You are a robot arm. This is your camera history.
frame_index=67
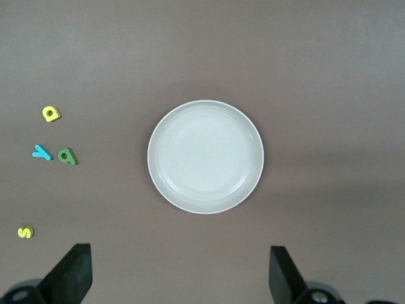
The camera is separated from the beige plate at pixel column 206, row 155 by 53.6 cm.
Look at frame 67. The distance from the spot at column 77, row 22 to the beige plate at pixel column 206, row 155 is 31.3 cm.
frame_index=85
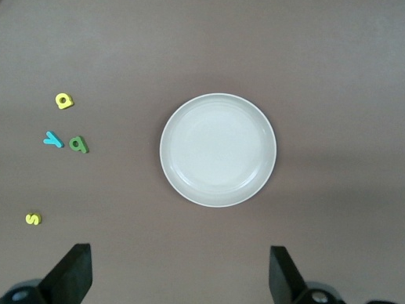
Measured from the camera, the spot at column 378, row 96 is 51.2 cm away.
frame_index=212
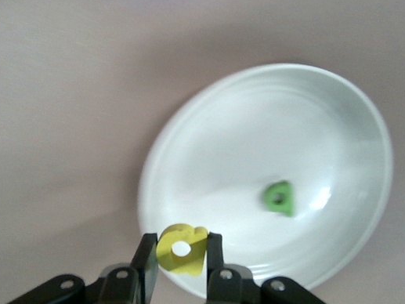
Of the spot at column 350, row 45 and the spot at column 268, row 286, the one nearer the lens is the spot at column 268, row 286.
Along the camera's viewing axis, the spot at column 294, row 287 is 10.9 cm out.
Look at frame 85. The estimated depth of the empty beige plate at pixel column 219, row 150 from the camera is 53.6 cm.
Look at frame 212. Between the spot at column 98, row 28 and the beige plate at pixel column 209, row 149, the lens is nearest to the spot at column 98, row 28.
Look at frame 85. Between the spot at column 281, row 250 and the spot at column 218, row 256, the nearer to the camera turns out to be the spot at column 281, row 250.
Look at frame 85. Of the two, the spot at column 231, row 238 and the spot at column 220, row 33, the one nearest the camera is the spot at column 220, row 33.
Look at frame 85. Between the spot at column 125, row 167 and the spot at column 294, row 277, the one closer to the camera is the spot at column 294, row 277.
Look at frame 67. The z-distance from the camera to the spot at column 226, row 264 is 58.0 cm.
